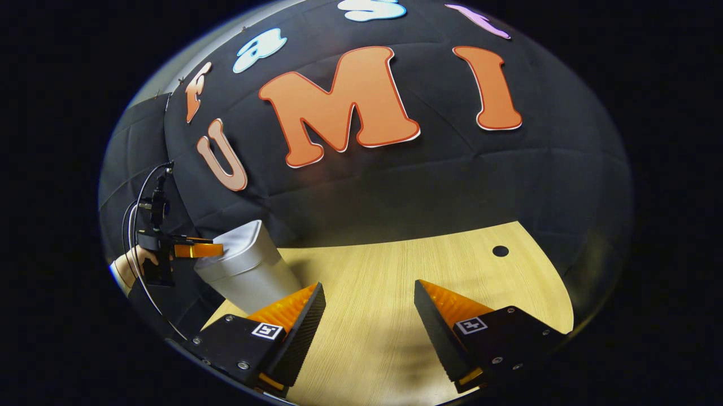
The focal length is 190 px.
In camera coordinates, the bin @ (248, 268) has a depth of thirty-five centimetres.
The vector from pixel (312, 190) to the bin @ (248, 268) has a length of thirty-three centimetres.
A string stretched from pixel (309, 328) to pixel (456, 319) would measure nine centimetres.
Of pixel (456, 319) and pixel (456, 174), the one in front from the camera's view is pixel (456, 319).
